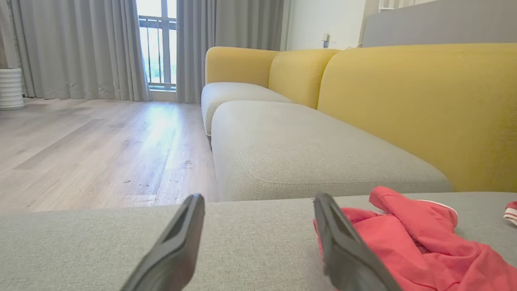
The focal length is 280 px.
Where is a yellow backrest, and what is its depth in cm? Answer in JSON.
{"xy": [486, 108], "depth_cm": 67.5}
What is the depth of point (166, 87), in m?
3.563
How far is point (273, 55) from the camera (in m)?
2.640
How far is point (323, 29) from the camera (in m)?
2.253
